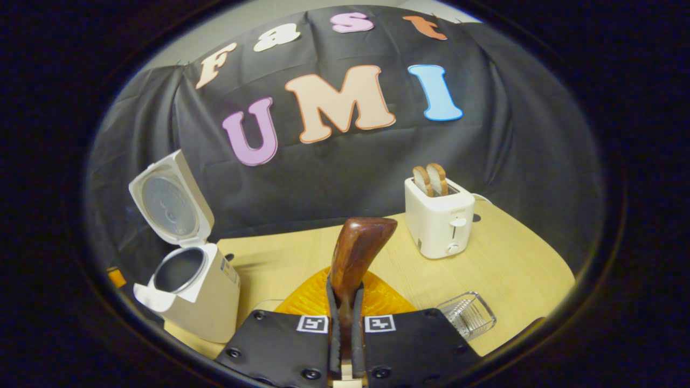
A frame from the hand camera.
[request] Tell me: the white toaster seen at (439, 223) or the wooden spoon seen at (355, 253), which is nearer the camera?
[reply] the wooden spoon
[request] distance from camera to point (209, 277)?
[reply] ~21.4 cm
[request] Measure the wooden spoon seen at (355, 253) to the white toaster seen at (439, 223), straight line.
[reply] ~29.6 cm
